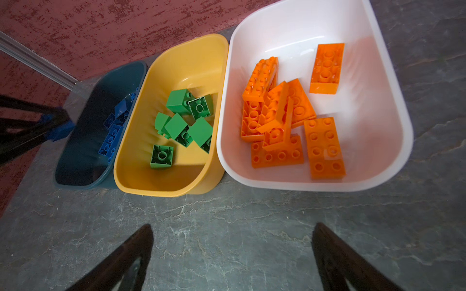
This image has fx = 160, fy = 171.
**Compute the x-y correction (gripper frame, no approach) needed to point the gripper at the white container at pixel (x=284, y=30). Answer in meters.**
0.088 m to the right and 0.117 m up.

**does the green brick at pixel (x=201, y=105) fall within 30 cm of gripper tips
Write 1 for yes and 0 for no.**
1

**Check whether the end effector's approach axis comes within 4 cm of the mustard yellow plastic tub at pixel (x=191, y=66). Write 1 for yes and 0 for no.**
0

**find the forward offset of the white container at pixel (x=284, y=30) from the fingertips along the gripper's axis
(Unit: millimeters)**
~240 mm.

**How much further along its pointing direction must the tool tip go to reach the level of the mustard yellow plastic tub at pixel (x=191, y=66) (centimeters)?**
~29.1 cm.

